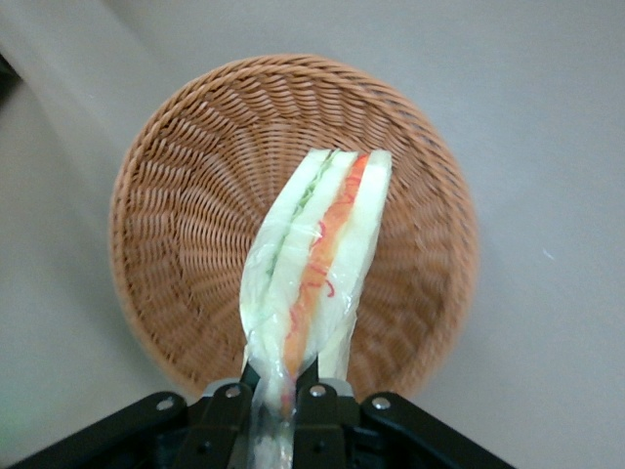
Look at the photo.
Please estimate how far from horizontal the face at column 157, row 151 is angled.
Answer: About 59 degrees.
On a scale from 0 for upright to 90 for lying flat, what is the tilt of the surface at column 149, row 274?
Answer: About 32 degrees.
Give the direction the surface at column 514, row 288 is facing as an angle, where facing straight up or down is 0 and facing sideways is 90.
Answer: About 0 degrees.
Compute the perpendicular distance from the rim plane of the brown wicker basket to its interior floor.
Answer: About 1.7 in.
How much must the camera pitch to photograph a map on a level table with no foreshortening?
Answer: About 13 degrees.
